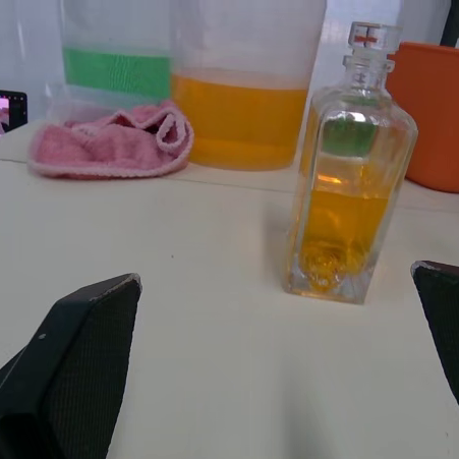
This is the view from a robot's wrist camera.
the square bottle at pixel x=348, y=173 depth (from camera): 22.6 cm
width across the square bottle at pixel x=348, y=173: 5.9 cm
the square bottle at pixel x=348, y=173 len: 16.1 cm
